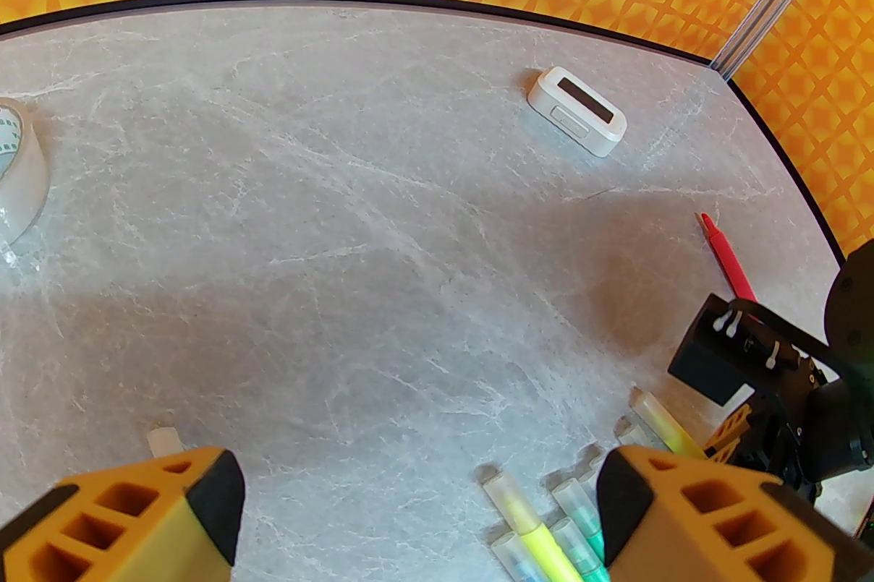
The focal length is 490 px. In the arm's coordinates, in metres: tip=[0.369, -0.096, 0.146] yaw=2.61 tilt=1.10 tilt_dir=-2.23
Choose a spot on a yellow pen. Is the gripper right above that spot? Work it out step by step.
Yellow pen: at (502, 488)
Where the gripper would land: (312, 493)
Error right in the image ≈ 0.095 m
Error up in the image ≈ 0.002 m
Image right, in the arm's axes = (cos(yaw), sin(yaw)) = (cos(2.61), sin(2.61)) = (-0.862, 0.507)
Image up, in the arm's axes = (-sin(yaw), cos(yaw)) = (-0.507, -0.862)
Move = error right × image right + error up × image up = 0.095 × (-0.862, 0.507) + 0.002 × (-0.507, -0.862) = (-0.083, 0.046) m
Target = tip + move = (0.369, -0.096) + (-0.083, 0.046) = (0.286, -0.050) m
Length of the move = √((-0.083)² + 0.046²) = 0.095 m
Lined up (within 0.02 m)? 0.095 ≥ 0.02, so no
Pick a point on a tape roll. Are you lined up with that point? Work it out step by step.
Tape roll: at (17, 192)
Where the gripper would land: (312, 493)
Error right in the image ≈ -0.186 m
Error up in the image ≈ 0.121 m
Image right, in the arm's axes = (cos(yaw), sin(yaw)) = (cos(2.61), sin(2.61)) = (-0.862, 0.507)
Image up, in the arm's axes = (-sin(yaw), cos(yaw)) = (-0.507, -0.862)
Move = error right × image right + error up × image up = -0.186 × (-0.862, 0.507) + 0.121 × (-0.507, -0.862) = (0.099, -0.199) m
Target = tip + move = (0.369, -0.096) + (0.099, -0.199) = (0.468, -0.295) m
Length of the move = √(0.099² + (-0.199)²) = 0.222 m
Lined up (within 0.02 m)? 0.222 ≥ 0.02, so no
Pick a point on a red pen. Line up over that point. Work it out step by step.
Red pen: at (718, 241)
Where the gripper would land: (312, 493)
Error right in the image ≈ 0.344 m
Error up in the image ≈ 0.190 m
Image right, in the arm's axes = (cos(yaw), sin(yaw)) = (cos(2.61), sin(2.61)) = (-0.862, 0.507)
Image up, in the arm's axes = (-sin(yaw), cos(yaw)) = (-0.507, -0.862)
Move = error right × image right + error up × image up = 0.344 × (-0.862, 0.507) + 0.190 × (-0.507, -0.862) = (-0.393, 0.011) m
Target = tip + move = (0.369, -0.096) + (-0.393, 0.011) = (-0.024, -0.085) m
Length of the move = √((-0.393)² + 0.011²) = 0.393 m
Lined up before moving (within 0.02 m)? 0.393 ≥ 0.02, so no
